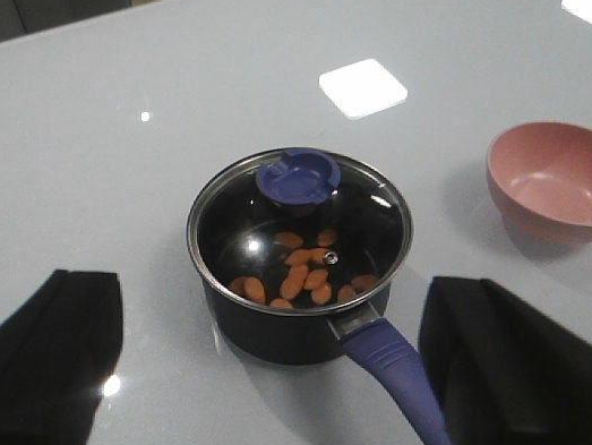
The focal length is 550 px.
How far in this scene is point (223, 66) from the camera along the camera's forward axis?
2.349 feet

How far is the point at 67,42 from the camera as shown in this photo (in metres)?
0.755

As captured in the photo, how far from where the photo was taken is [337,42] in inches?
29.43

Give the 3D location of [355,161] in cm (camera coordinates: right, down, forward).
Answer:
(5.0, -5.1, 46.1)

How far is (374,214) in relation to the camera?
1.486 ft

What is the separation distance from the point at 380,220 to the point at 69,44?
548 millimetres

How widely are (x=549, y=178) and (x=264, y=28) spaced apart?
1.422 ft

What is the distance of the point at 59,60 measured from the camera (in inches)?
28.65

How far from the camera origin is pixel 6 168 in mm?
595

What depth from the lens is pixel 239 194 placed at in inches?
18.58

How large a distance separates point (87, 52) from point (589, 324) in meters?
0.665

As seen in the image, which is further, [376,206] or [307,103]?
[307,103]

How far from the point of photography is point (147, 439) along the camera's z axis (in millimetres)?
411

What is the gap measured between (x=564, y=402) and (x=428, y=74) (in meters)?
0.667

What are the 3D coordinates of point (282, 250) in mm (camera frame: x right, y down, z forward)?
(-12, 26, 506)

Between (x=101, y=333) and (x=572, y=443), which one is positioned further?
(x=101, y=333)

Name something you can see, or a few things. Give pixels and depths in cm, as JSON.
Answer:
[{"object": "pot", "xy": [293, 326], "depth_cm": 39.0}]

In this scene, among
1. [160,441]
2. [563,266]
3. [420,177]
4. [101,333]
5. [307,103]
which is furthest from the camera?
[307,103]
